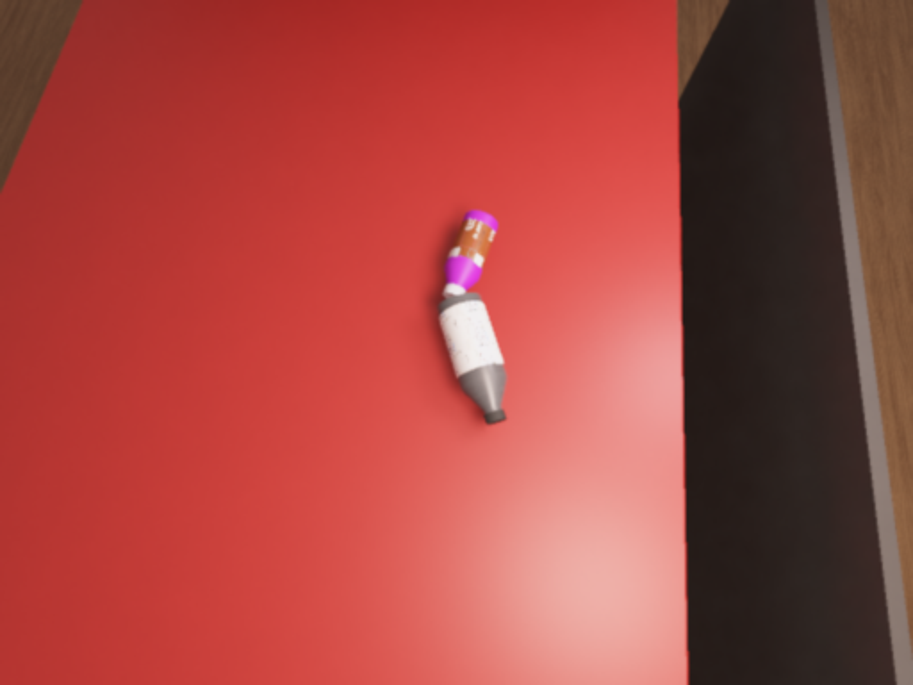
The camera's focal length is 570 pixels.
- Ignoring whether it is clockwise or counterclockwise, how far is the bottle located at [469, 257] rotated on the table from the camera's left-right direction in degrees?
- 71°.
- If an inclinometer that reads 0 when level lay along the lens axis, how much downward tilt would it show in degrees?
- 71°.
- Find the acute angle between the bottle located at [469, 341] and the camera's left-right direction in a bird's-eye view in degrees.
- 74°.
